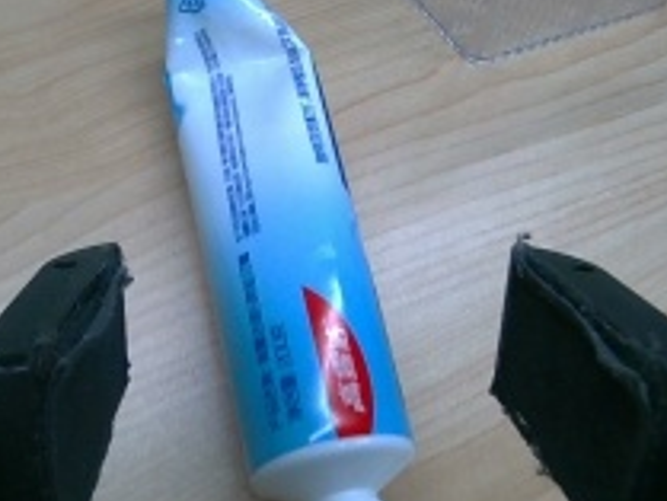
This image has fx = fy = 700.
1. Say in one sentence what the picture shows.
The picture shows a blue and white toothpaste tube lying on a pale wooden surface between two black gripper fingers.
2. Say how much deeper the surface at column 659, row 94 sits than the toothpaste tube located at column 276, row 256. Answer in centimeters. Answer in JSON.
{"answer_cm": 10.3}
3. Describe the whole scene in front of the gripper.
A blue and white tube with a red logo patch lies on a light wood-grain surface, between two dark gripper fingers at the left and right edges. The corner of a clear, transparent object is visible at the top right.
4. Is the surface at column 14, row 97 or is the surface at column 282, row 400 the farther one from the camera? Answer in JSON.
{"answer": "surface at column 14, row 97"}
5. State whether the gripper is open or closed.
The gripper is open, with its two fingers apart.
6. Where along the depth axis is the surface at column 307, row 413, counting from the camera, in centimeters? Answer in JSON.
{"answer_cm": 14.6}
